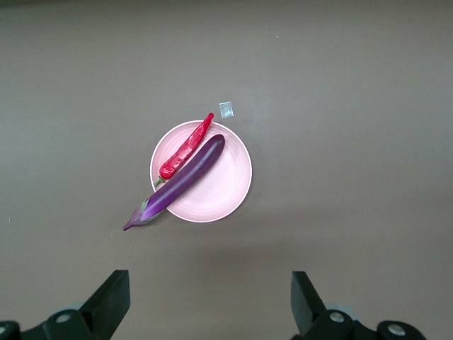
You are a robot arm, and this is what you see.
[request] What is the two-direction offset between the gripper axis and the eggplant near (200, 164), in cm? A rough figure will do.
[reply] Left by 4 cm, then up by 5 cm
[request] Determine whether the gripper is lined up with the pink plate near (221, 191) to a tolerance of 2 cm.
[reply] Yes
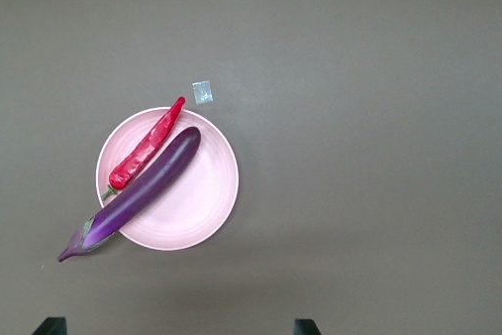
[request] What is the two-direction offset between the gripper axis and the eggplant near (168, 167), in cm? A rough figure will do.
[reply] Left by 4 cm, then up by 5 cm
